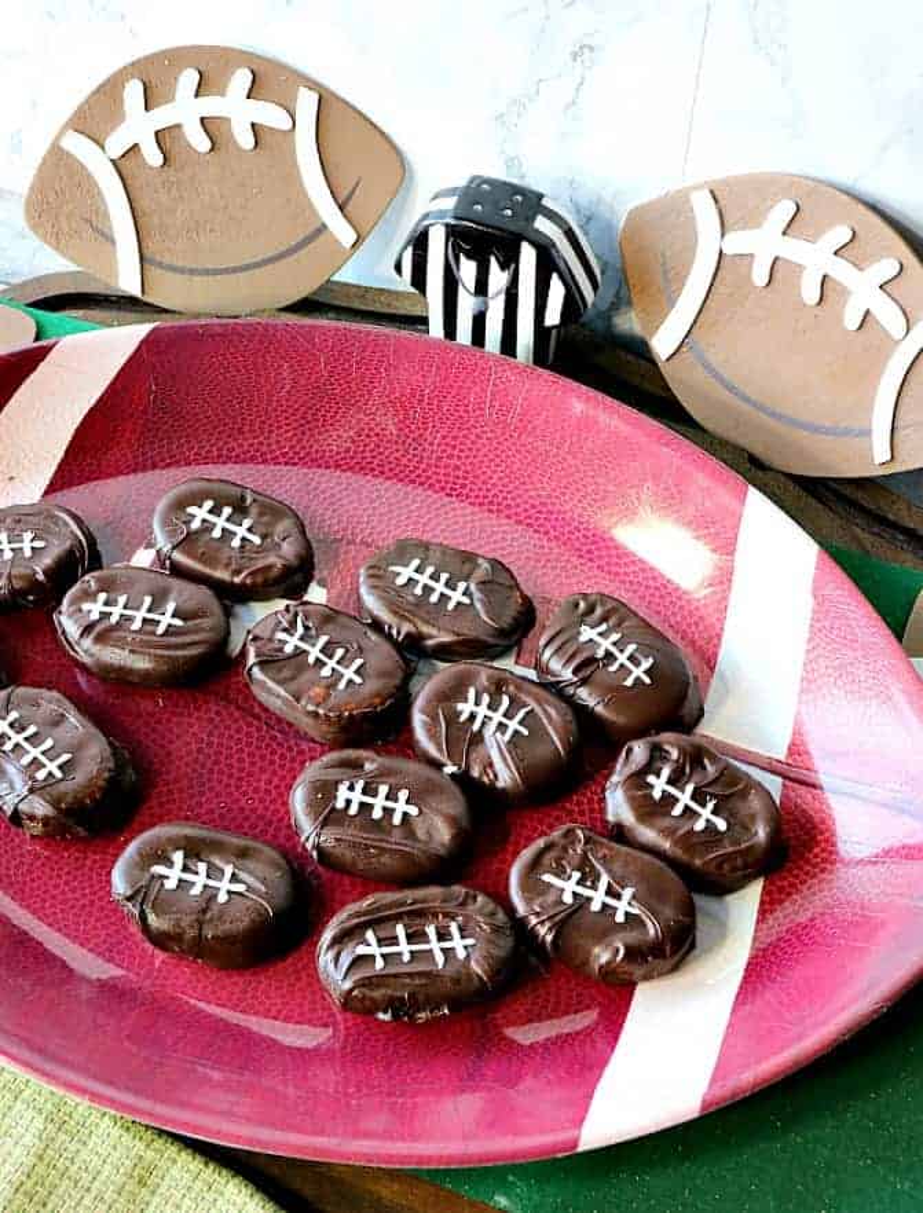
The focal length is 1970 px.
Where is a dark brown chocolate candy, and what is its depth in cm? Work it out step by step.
Pixel: (416, 952)
Endpoints: (318, 966), (515, 940)
Size in the image = √((515 - 318)² + (966 - 940)²) = 199 px
Real size ≈ 4.7 cm
Depth = focal length × real size / size in the image = 1970 × 4.7 / 199 = 46.5 cm
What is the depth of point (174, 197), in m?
0.61
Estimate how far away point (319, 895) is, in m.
0.49
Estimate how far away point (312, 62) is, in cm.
59.1
